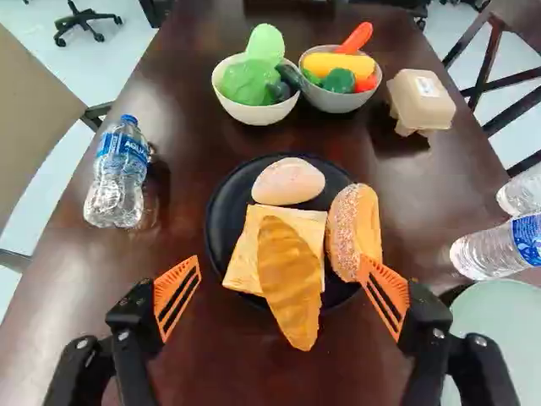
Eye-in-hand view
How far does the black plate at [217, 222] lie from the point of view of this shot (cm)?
About 29.5 cm.
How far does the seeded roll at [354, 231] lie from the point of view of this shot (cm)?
About 24.6 cm.
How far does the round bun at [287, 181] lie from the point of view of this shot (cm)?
About 28.4 cm.
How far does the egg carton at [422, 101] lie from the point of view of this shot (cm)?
About 36.0 cm.
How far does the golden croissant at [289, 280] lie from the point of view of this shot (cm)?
About 19.7 cm.
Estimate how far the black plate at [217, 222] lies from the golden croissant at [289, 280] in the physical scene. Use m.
About 0.150 m.
